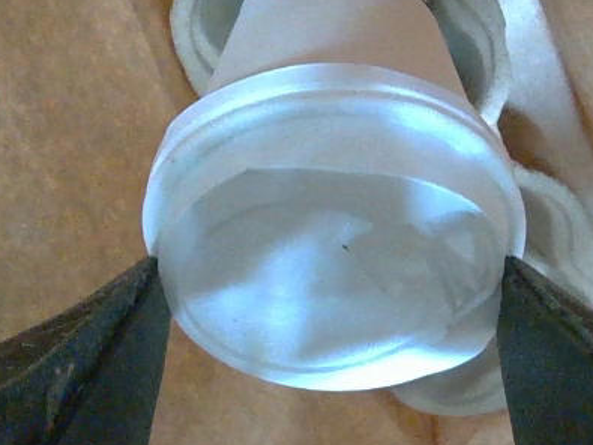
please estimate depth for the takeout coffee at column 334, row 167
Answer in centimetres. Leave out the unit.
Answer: 12.0
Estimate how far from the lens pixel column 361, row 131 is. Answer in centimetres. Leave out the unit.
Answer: 12.3
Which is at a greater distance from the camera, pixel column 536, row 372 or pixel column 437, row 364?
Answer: pixel column 437, row 364
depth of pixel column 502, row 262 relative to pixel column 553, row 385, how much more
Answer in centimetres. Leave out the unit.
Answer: 2.6
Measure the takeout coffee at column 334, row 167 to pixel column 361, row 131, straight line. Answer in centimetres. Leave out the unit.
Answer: 1.0
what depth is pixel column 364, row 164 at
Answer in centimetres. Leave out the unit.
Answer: 12.1
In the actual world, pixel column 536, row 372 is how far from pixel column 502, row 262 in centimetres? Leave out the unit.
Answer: 2.5
